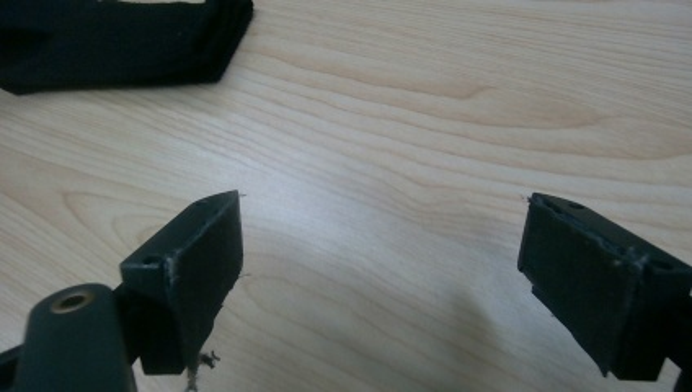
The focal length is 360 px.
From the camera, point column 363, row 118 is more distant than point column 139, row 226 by 0.9 inches.
